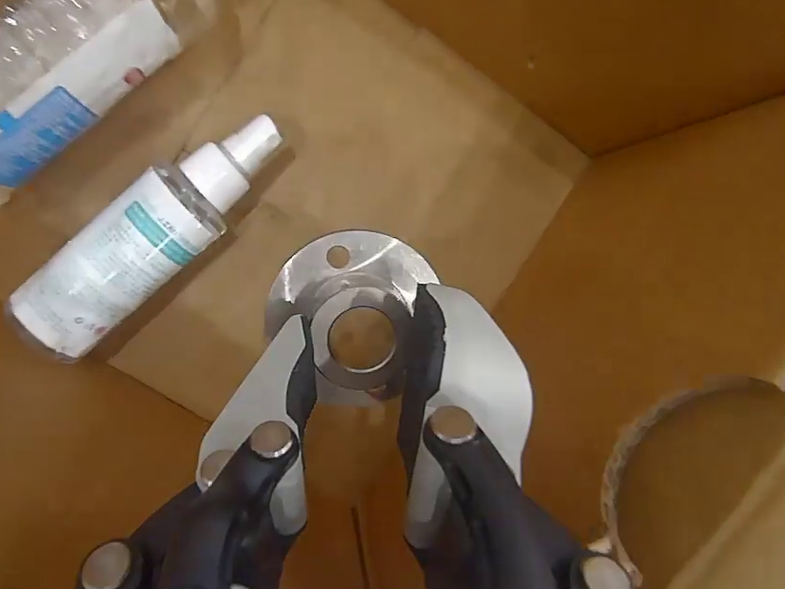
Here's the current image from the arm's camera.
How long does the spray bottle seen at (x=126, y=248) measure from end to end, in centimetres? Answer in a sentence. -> Taking its longest dimension, the spray bottle seen at (x=126, y=248) measures about 13.7 centimetres.
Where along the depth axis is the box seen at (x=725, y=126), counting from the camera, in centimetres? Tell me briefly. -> The depth of the box seen at (x=725, y=126) is 14.5 centimetres.
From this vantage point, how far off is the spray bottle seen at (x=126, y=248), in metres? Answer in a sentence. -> Along the camera's viewing axis, the spray bottle seen at (x=126, y=248) is 0.189 metres out.
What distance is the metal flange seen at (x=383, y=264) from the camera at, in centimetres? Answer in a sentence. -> Along the camera's viewing axis, the metal flange seen at (x=383, y=264) is 13.3 centimetres out.
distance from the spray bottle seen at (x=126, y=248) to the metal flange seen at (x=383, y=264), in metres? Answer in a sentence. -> From the spray bottle seen at (x=126, y=248) to the metal flange seen at (x=383, y=264) it is 0.119 metres.
